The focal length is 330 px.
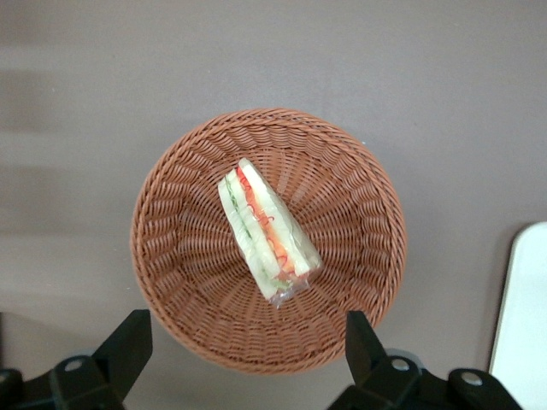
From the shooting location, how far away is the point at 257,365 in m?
0.374

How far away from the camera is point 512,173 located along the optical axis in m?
0.382

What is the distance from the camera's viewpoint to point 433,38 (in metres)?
0.361

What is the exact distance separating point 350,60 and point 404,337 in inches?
13.53

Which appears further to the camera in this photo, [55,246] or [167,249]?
[55,246]

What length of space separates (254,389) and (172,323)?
0.160 metres

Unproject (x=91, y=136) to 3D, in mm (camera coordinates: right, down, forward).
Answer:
(-218, -87, 391)

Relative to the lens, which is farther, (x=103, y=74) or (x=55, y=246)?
(x=55, y=246)

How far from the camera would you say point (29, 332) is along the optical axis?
17.20 inches

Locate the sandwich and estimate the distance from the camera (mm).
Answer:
[267,231], 297 mm

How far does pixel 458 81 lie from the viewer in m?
0.368

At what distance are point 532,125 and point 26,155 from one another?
59.4 cm

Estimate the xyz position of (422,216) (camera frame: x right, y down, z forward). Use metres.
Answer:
(0.175, 0.008, 0.394)

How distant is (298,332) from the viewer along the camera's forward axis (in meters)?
0.397

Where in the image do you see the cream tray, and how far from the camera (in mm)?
[522, 325], 410 mm

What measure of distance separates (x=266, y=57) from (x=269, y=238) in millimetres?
211

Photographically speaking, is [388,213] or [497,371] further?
[497,371]

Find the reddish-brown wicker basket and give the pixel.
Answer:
[188, 256]

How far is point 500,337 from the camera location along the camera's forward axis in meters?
0.409

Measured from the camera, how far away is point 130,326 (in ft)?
0.423
